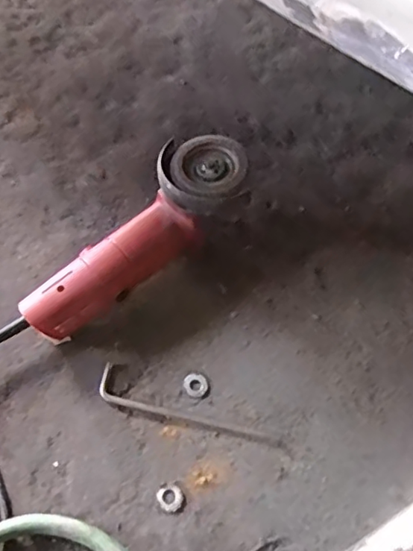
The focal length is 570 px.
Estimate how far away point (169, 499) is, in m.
0.51
